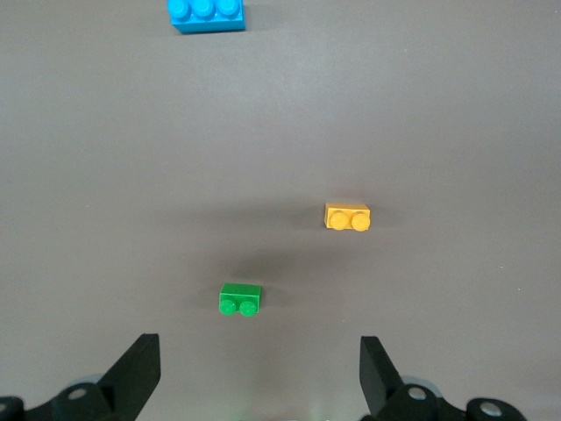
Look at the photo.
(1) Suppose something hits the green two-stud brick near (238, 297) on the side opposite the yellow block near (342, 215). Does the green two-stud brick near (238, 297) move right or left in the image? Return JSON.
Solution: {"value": "right"}
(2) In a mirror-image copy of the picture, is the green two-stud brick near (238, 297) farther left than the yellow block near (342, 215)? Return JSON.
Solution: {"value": "no"}
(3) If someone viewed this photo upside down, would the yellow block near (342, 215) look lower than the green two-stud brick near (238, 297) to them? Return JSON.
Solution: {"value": "yes"}
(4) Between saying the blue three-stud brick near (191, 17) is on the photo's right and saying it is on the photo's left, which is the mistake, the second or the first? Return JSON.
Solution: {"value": "the first"}
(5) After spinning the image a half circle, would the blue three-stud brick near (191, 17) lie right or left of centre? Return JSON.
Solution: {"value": "right"}
